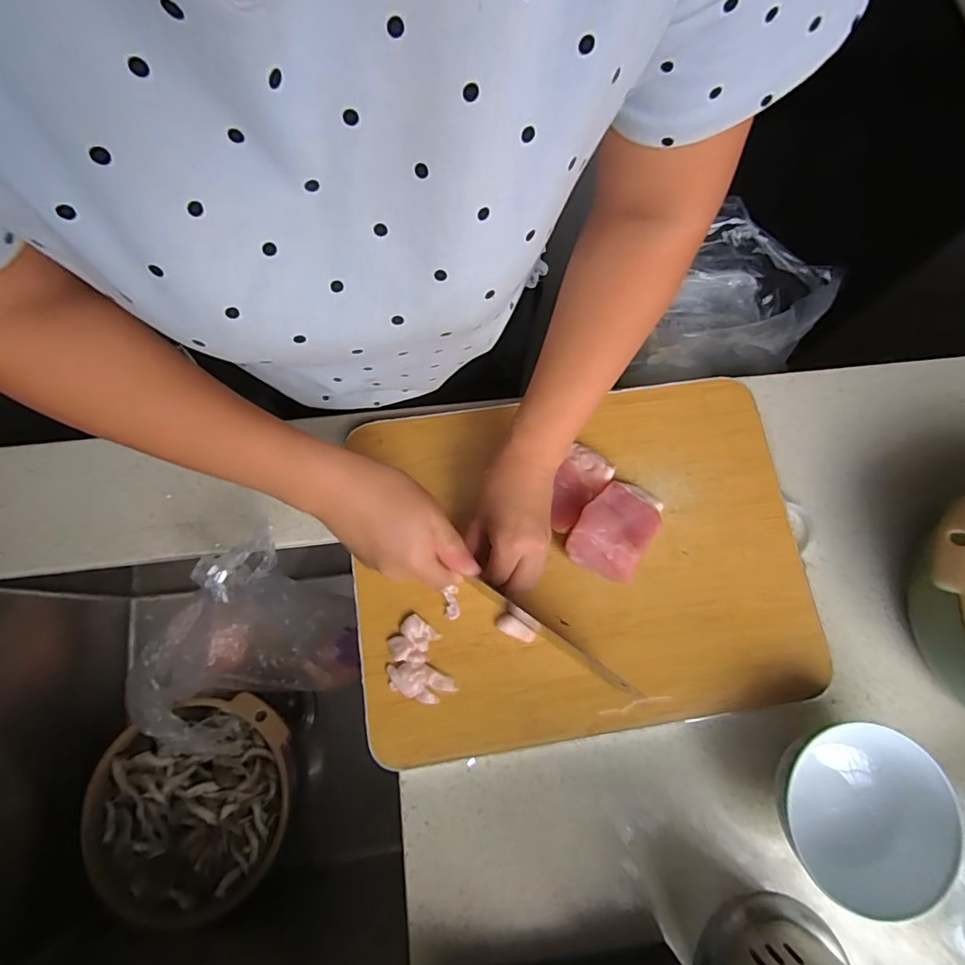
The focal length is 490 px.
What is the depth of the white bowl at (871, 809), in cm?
37.5
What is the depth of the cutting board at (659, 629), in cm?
44.1
